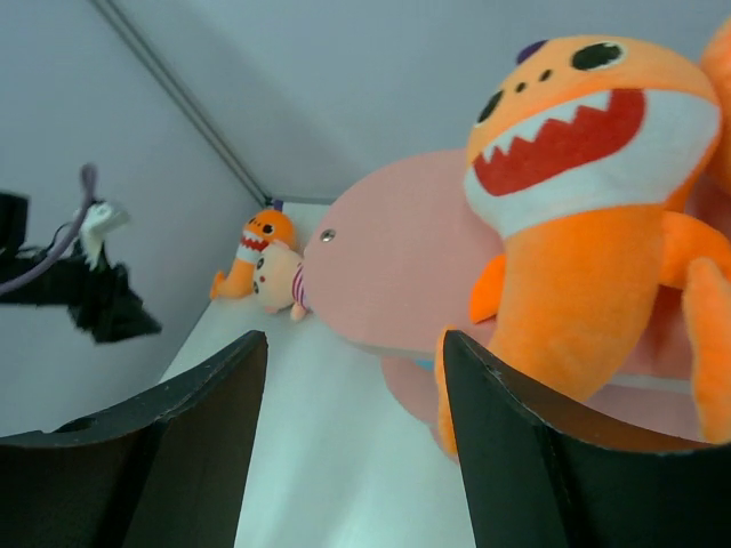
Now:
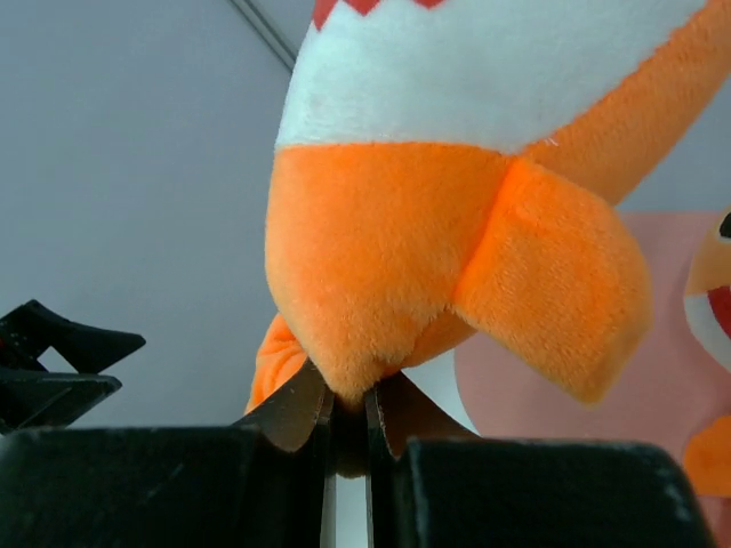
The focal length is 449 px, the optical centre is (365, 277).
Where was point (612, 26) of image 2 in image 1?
out of view
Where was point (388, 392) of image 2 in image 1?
on the gripper
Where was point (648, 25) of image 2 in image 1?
out of view
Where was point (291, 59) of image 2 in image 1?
[137, 46]
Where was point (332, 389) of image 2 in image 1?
on the gripper
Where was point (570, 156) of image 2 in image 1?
out of view
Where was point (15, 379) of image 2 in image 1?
out of view
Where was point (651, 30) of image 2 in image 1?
out of view
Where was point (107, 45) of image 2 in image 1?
out of view
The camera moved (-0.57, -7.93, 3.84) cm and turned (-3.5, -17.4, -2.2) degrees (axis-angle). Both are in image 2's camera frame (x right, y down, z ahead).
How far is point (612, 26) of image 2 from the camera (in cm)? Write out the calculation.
In image 1: out of view, so can't triangulate
Depth ≈ 9.6 cm
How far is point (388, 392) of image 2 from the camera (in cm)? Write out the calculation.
In image 1: it moves with the camera, so can't triangulate
Depth ≈ 9.2 cm
